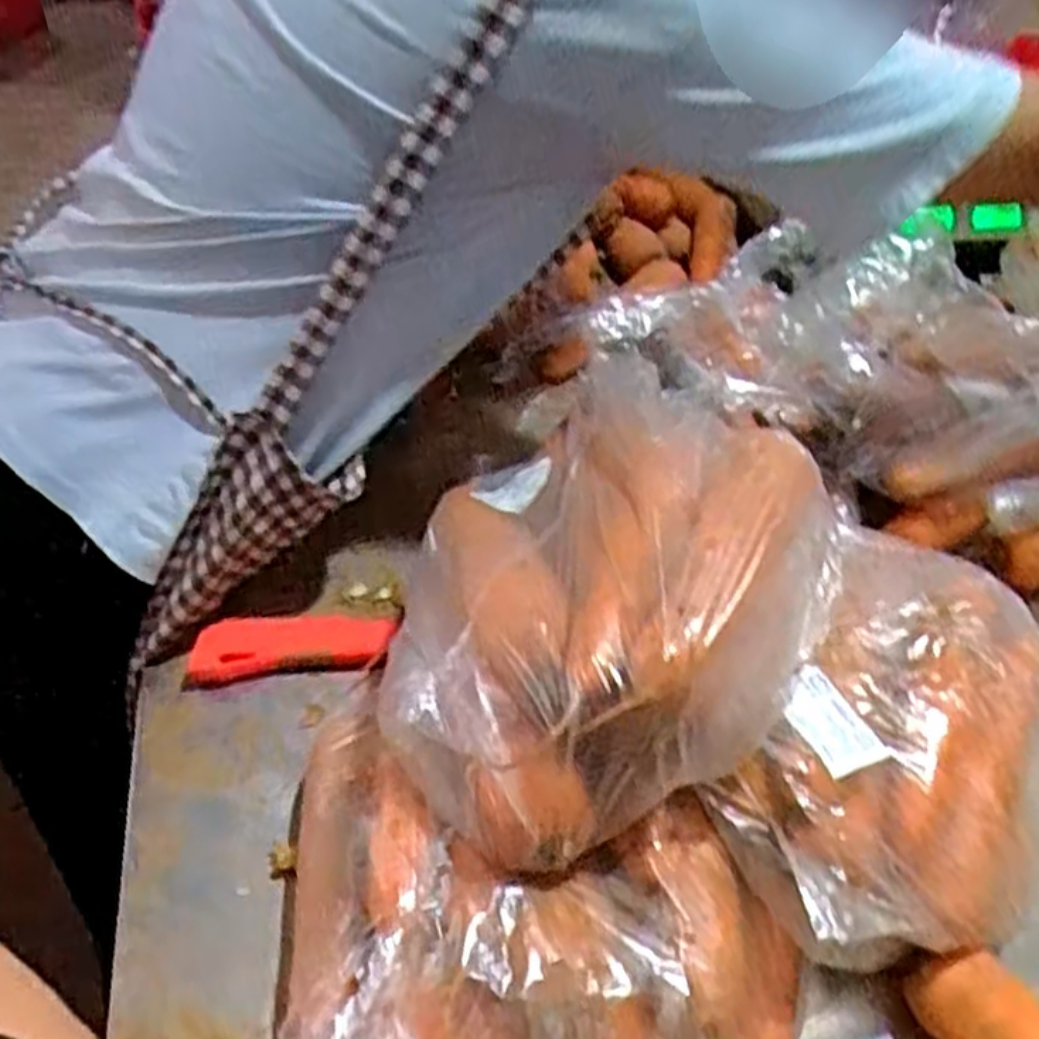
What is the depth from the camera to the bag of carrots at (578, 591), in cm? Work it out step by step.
Edges: (414, 781), (806, 448)
Actual span across the line of sight ≈ 26.9 cm
Span in pixels = √((806 − 414)² + (781 − 448)²) = 514 px
Focal length ≈ 960 px
Depth = focal length × actual span ÷ span in pixels = 960 × 26.9 ÷ 514 = 50.2 cm
